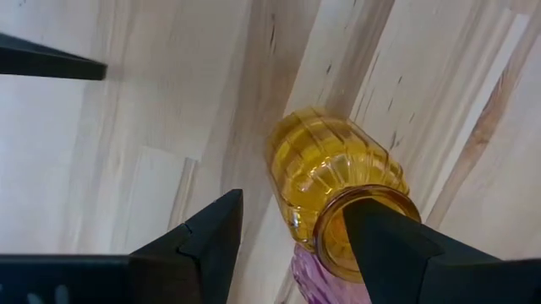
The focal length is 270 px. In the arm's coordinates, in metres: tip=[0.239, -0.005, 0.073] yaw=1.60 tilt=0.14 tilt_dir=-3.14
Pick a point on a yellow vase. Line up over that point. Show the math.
Yellow vase: pixel (333, 169)
Going straight down, the gripper lands at: (297, 202)
Offset right in the image ≈ 0.013 m
Offset up in the image ≈ 0.014 m
Image right, in the arm's axes = (cos(yaw), sin(yaw)) = (cos(1.60), sin(1.60)) = (-0.029, 1.000)
Image up, in the arm's axes = (-sin(yaw), cos(yaw)) = (-1.000, -0.029)
Move = offset right × image right + offset up × image up = 0.013 × (-0.029, 1.000) + 0.014 × (-1.000, -0.029) = (-0.014, 0.013) m
New position = tip + move = (0.239, -0.005) + (-0.014, 0.013) = (0.225, 0.008) m
Length of the move = √((-0.014)² + 0.013²) = 0.019 m
Already lined up (within 0.02 m)? 0.019 < 0.02, so yes
